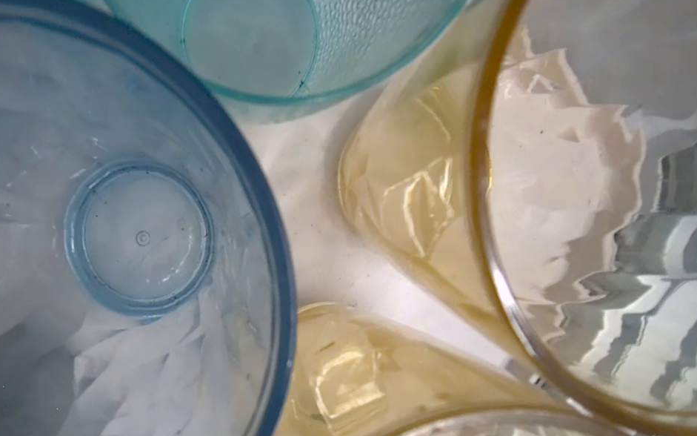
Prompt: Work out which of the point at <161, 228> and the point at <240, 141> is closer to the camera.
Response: the point at <240, 141>

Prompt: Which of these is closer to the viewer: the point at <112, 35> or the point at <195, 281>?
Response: the point at <112, 35>

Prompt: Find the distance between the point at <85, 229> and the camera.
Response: 187 mm

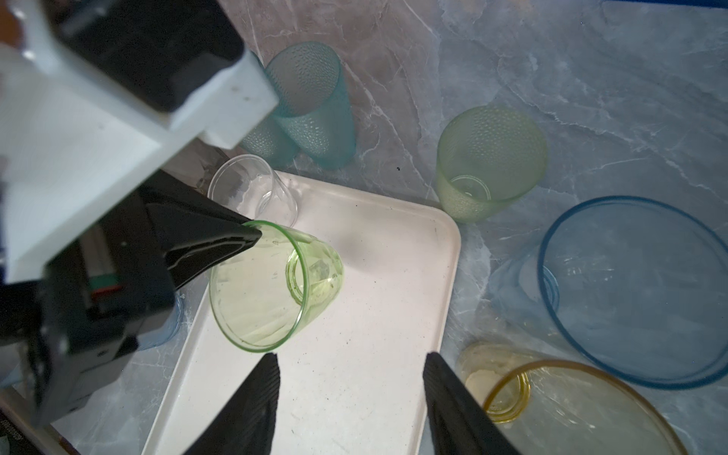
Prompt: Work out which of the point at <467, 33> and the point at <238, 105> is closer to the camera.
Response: the point at <238, 105>

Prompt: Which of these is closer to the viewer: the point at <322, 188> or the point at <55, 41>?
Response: the point at <55, 41>

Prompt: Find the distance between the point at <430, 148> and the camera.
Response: 312 mm

